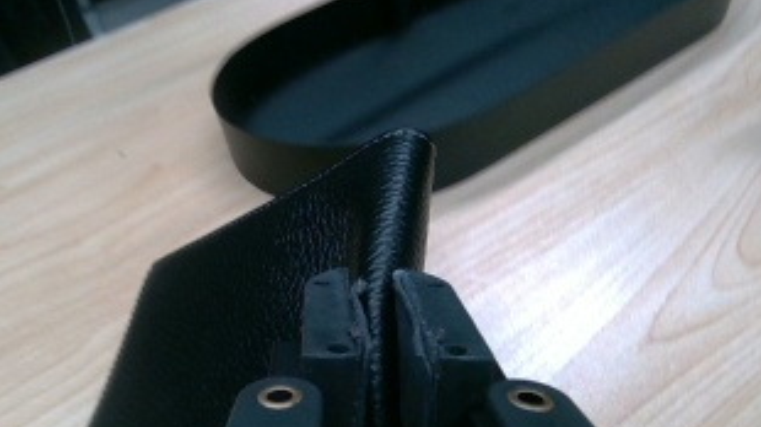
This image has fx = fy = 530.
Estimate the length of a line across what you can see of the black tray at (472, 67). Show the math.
Physical size ≈ 19.6 cm
Opposite edges: (214, 96), (631, 78)
Size in pixels = √((631 − 214)² + (96 − 78)²) = 417 px
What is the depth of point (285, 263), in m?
0.158
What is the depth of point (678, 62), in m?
0.253
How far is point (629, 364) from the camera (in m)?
0.153
